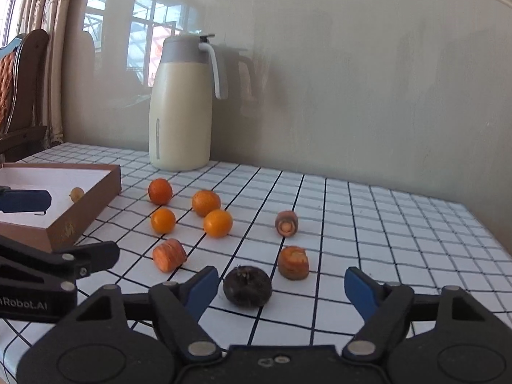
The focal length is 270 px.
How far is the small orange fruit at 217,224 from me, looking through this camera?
~31.2 cm

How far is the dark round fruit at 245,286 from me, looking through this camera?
~22.0 cm

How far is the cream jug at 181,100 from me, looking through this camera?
~45.9 cm

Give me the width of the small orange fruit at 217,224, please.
~3.5 cm

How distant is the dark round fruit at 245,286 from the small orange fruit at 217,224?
~11.2 cm

